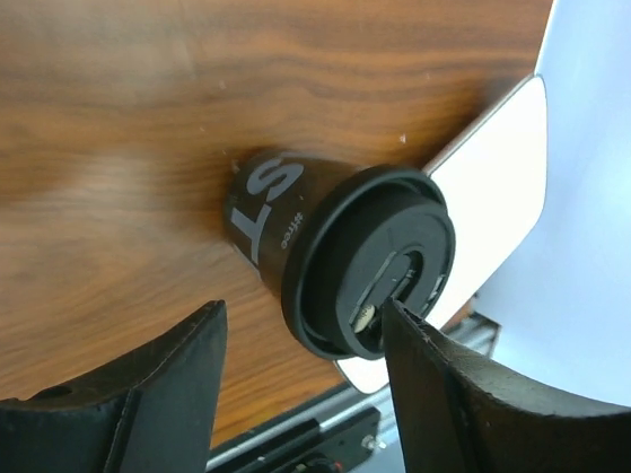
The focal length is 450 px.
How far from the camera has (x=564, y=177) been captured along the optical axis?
43.9 cm

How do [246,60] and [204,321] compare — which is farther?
[246,60]

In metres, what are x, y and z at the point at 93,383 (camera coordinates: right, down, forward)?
(-0.040, 0.027, 0.078)

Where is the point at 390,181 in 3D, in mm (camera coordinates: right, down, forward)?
(29, -21, 175)

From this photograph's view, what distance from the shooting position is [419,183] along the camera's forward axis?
0.607 feet

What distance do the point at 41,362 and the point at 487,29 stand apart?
0.346 m

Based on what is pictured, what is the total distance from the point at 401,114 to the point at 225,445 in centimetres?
26.8

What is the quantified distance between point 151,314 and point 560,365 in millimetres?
440

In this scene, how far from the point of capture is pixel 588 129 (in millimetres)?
414

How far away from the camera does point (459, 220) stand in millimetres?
334

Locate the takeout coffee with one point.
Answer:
(322, 244)

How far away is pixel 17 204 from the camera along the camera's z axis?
18.1 cm

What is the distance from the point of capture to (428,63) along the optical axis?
296 millimetres

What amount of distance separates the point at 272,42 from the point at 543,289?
39.9cm

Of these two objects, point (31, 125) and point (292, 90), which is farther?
point (292, 90)

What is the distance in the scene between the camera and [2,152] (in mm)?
171

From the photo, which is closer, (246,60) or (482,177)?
(246,60)

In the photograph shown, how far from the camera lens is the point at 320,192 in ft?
0.579
